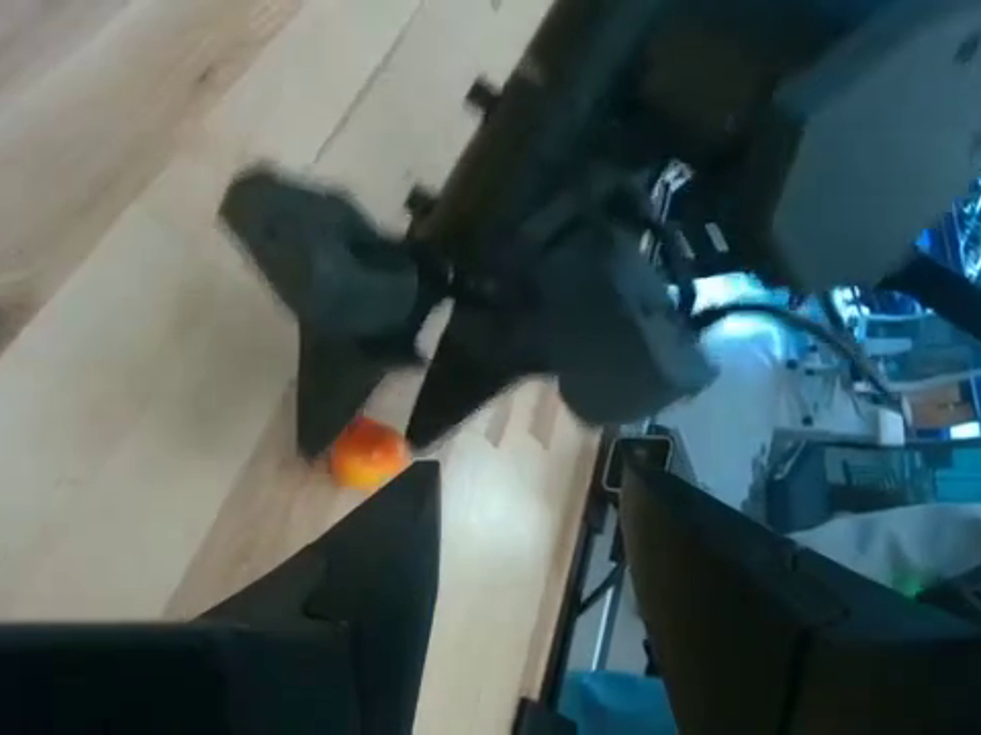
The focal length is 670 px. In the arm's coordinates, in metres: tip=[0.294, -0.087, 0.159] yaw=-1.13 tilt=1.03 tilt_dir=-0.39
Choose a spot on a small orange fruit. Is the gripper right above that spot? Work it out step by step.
Small orange fruit: at (370, 450)
Where the gripper would land: (109, 524)
Error right in the image: about 0.092 m
Error up in the image: about 0.034 m
Image right, in the arm's axes = (cos(yaw), sin(yaw)) = (cos(-1.13), sin(-1.13)) = (0.427, -0.904)
Image up, in the arm's axes = (-sin(yaw), cos(yaw)) = (0.904, 0.427)
Move = error right * image right + error up * image up = 0.092 * (0.427, -0.904) + 0.034 * (0.904, 0.427) = (0.070, -0.069) m
New position = tip + move = (0.294, -0.087) + (0.070, -0.069) = (0.364, -0.156) m
Distance to move = sqrt(0.070^2 + (-0.069)^2) = 0.098 m
Lined up (within 0.02 m)? 0.098 >= 0.02, so no
